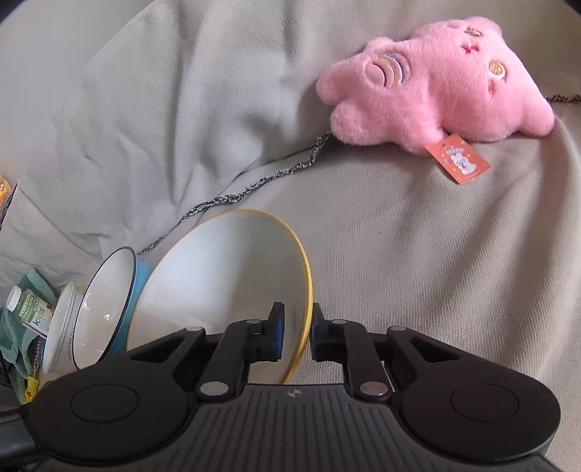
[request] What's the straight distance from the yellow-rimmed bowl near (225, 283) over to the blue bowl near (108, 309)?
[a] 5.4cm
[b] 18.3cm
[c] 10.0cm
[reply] b
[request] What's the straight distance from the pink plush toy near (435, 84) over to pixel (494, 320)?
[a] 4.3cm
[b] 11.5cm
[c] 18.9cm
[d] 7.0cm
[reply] c
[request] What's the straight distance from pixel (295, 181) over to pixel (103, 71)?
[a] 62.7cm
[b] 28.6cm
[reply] b
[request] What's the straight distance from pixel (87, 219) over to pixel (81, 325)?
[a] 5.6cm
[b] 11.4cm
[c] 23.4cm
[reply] c
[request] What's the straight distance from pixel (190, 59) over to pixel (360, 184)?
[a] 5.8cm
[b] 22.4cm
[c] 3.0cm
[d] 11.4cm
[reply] b
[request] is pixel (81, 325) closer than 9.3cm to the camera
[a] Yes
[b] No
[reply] b
